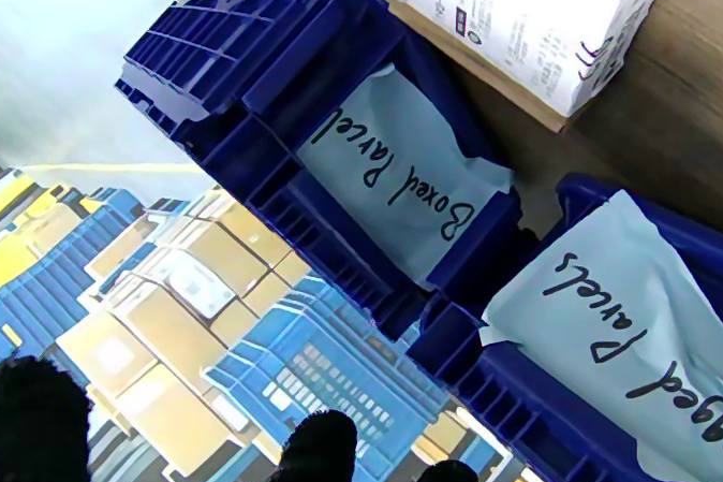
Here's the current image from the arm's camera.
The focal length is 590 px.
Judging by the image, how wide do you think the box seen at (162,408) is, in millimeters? 57mm
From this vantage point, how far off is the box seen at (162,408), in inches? 21.5in
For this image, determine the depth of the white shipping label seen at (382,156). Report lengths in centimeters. 35.7cm
